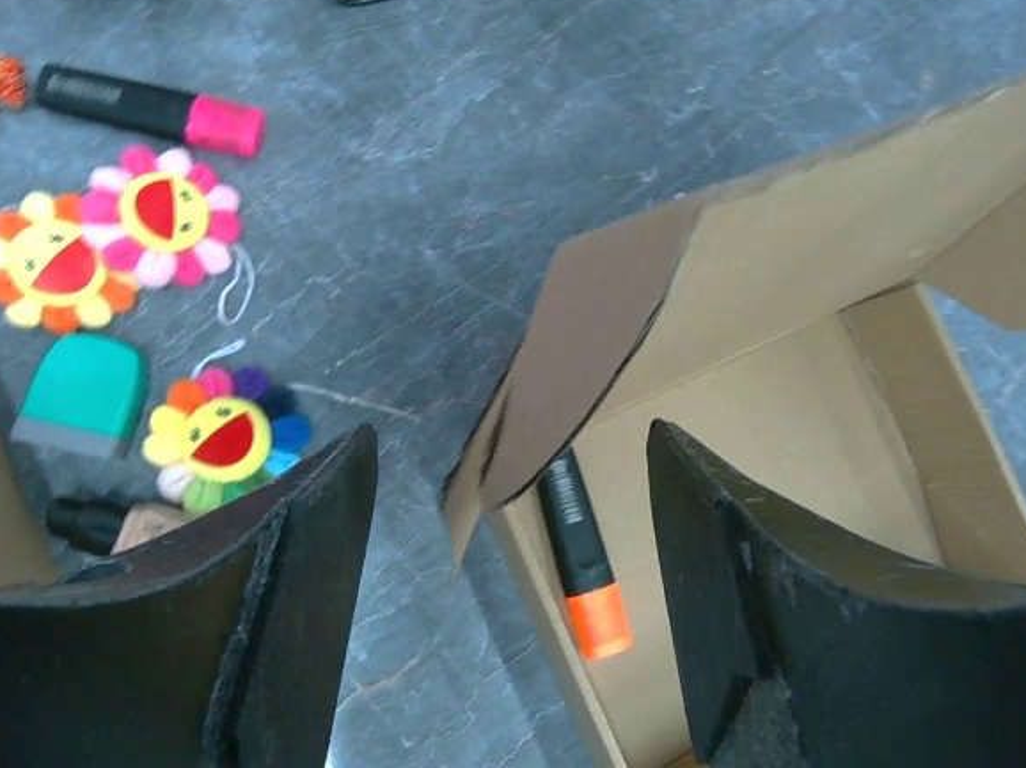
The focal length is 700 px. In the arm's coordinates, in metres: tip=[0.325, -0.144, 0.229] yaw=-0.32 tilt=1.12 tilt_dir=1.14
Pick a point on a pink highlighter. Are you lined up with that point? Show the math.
Pink highlighter: at (155, 105)
Where the gripper would land if it went straight down: (419, 476)
Gap right in the picture ≈ -0.139 m
Gap up in the picture ≈ 0.180 m
Picture right, in the arm's axes = (cos(yaw), sin(yaw)) = (cos(-0.32), sin(-0.32)) = (0.949, -0.315)
Picture up, in the arm's axes = (-sin(yaw), cos(yaw)) = (0.315, 0.949)
Move = gap right × picture right + gap up × picture up = -0.139 × (0.949, -0.315) + 0.180 × (0.315, 0.949) = (-0.075, 0.215) m
Target = tip + move = (0.325, -0.144) + (-0.075, 0.215) = (0.250, 0.071) m
Distance to move = √((-0.075)² + 0.215²) = 0.228 m
Lined up (within 0.02 m)? 0.228 ≥ 0.02, so no
